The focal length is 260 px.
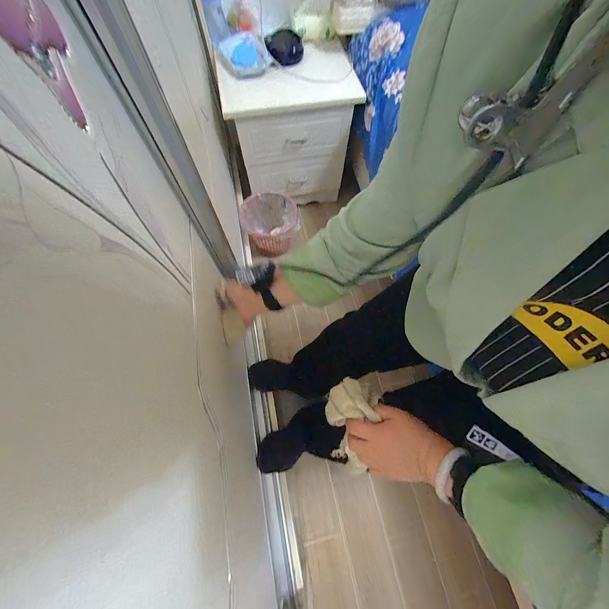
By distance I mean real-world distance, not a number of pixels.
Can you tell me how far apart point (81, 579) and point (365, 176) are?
1.376 m

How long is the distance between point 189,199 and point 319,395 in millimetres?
662

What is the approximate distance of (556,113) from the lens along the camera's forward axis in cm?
12.7

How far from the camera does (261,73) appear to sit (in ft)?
2.744

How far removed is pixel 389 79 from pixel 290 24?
60.2 centimetres

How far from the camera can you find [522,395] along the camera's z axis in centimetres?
20.2

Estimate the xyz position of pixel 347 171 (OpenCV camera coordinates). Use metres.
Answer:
(0.182, -0.557, 1.078)

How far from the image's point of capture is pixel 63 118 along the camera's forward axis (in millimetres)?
206

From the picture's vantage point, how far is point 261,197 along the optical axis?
3.443ft

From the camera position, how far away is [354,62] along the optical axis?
33.31 inches

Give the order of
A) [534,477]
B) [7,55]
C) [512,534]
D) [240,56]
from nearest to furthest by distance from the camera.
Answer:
[7,55] < [512,534] < [534,477] < [240,56]

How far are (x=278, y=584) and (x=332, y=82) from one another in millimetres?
1480

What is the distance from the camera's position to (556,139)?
0.130 metres

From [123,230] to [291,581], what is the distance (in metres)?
0.860

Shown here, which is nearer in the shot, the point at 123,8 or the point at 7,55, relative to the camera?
the point at 7,55

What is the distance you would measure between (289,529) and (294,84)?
4.595ft

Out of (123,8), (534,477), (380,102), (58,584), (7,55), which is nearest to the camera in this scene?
(7,55)

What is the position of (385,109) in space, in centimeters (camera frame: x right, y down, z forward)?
(24.9, -60.3, 79.3)

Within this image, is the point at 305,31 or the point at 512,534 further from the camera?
the point at 305,31

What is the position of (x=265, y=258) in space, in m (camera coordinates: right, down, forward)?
(-0.169, -0.199, 1.109)

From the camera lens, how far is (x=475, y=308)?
197 millimetres

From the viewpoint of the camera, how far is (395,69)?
2.529 ft

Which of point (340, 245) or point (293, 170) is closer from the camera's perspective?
point (340, 245)
